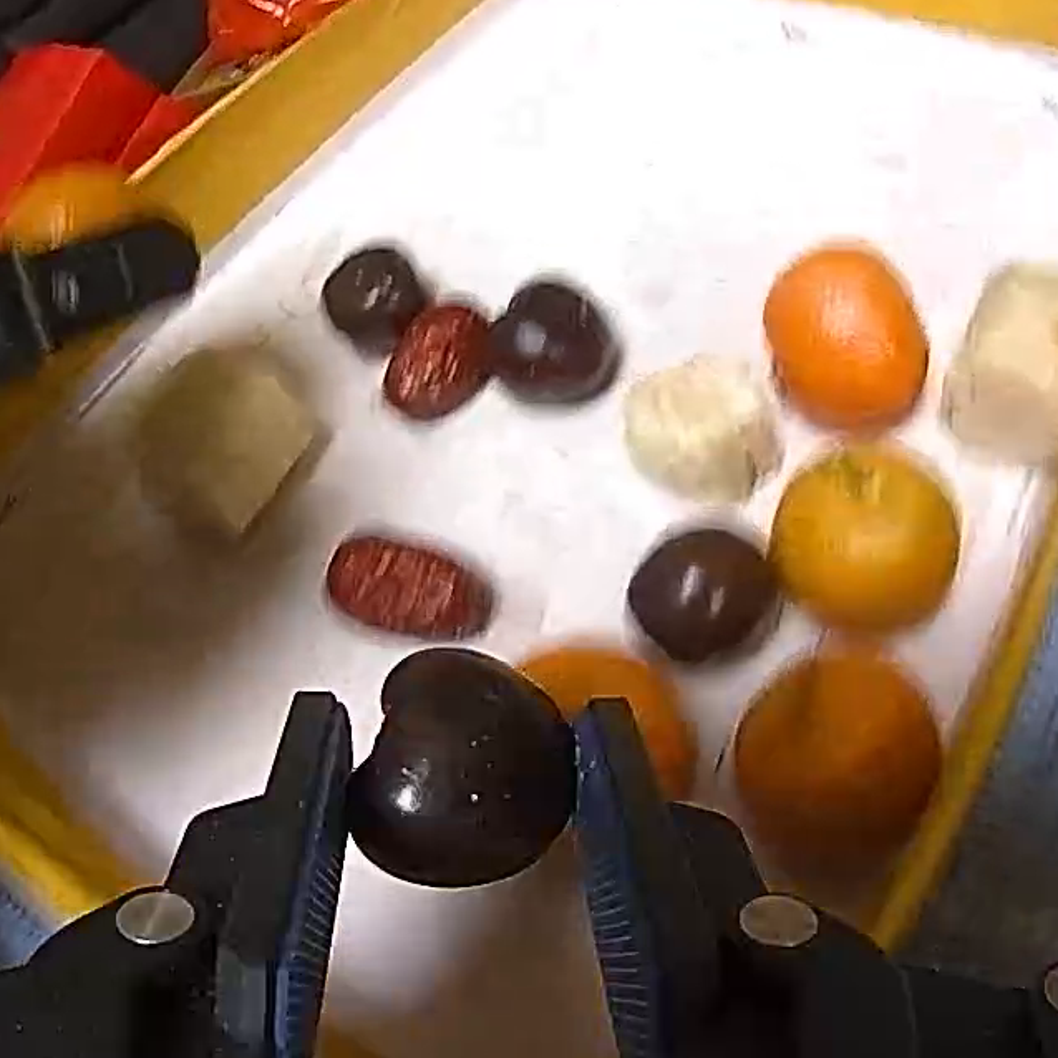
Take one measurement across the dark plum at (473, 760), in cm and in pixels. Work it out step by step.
Actual span ≈ 2.9 cm
Edge pixels: (431, 887), (505, 664)
Apparent span = √((505 - 431)² + (887 - 664)²) = 235 px
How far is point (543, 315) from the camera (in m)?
0.21
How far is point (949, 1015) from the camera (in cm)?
6.7
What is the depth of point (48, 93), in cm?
75.9
